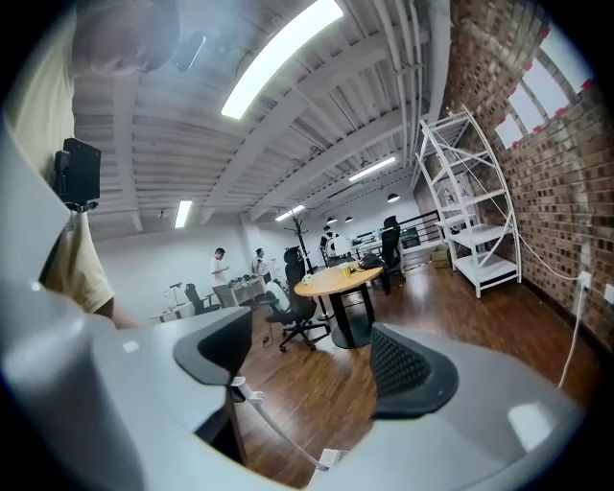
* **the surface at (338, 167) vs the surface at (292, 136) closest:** The surface at (292, 136)
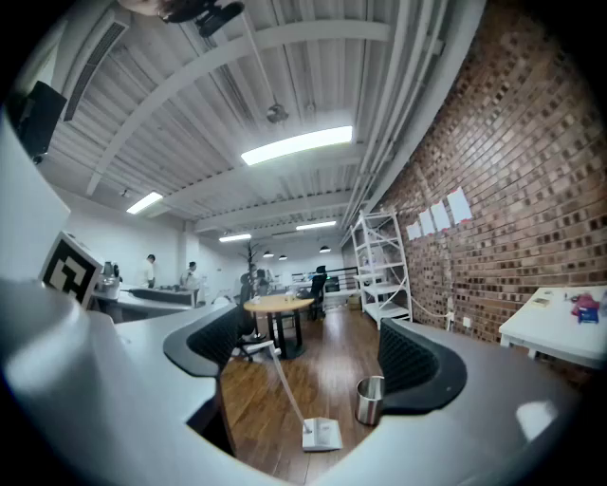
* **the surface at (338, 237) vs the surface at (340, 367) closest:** The surface at (340, 367)
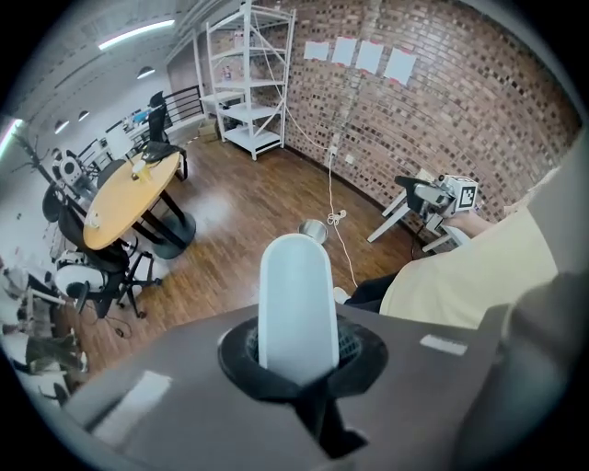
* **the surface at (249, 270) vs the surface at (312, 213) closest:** The surface at (249, 270)
